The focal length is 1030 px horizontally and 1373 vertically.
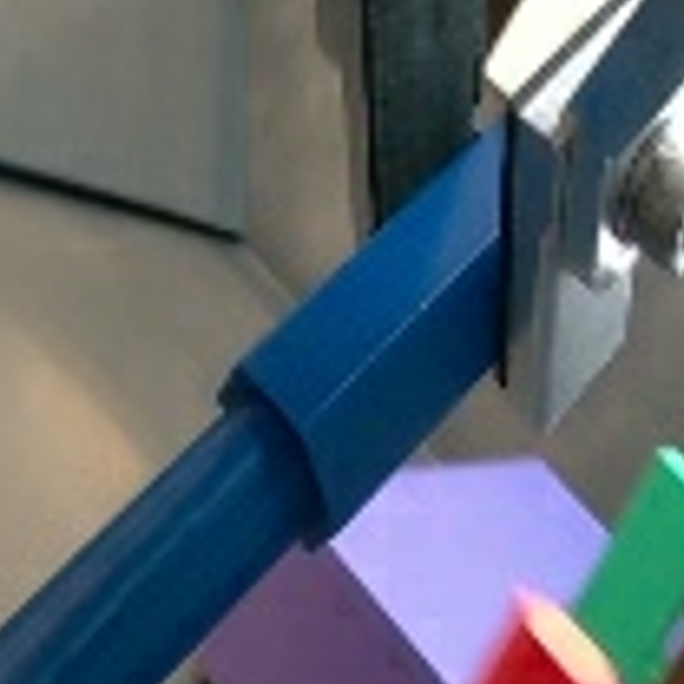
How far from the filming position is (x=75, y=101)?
52.8 cm

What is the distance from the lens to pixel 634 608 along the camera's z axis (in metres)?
0.33

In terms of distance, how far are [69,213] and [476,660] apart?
30.6cm

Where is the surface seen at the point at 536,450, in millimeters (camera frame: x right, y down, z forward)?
(108, 45, 563)

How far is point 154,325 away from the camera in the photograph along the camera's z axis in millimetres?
475

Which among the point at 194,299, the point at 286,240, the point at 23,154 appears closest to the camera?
the point at 23,154

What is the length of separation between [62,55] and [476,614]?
329mm

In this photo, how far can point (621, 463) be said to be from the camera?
0.54 meters

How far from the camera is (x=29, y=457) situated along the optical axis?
332mm

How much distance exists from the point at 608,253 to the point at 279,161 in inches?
21.05

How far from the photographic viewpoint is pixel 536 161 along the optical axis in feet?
0.39

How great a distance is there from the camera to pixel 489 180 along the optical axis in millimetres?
140

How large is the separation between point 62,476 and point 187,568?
233mm

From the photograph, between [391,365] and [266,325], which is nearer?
[391,365]

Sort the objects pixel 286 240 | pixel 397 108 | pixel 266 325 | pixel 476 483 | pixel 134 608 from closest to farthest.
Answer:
pixel 134 608, pixel 397 108, pixel 476 483, pixel 266 325, pixel 286 240

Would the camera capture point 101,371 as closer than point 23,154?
Yes

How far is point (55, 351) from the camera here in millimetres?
396

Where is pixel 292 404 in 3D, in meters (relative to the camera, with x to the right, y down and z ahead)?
(-0.006, 0.006, 0.121)

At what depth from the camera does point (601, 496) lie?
543mm

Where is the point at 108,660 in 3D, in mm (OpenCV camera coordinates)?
(-25, 26, 110)

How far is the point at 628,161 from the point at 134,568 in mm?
65

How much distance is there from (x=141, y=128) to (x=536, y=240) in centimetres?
46.8

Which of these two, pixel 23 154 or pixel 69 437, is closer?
pixel 69 437
